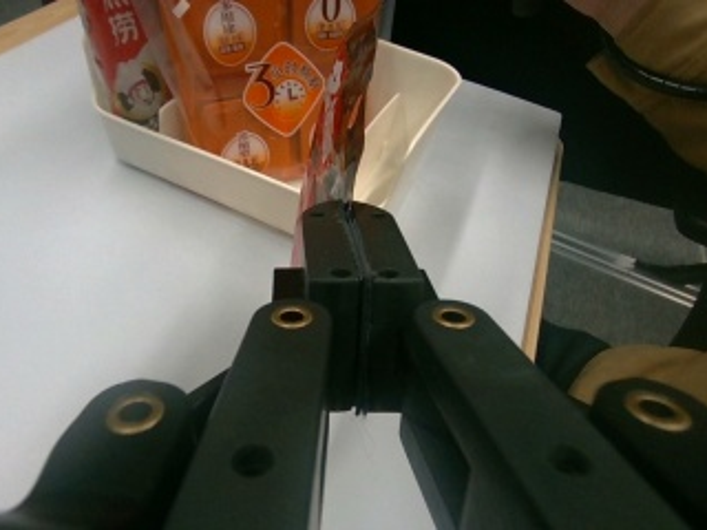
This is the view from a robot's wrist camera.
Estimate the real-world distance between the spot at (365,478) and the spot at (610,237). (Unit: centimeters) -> That's roughly 146.7 cm.
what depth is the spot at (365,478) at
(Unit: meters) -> Close to 0.244 m.
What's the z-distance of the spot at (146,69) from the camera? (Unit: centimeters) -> It's roughly 31.2 cm from the lens.
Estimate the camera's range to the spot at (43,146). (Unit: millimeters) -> The spot at (43,146) sits about 352 mm away.
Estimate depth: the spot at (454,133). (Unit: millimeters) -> That's 462 mm.
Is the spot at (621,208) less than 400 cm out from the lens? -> Yes
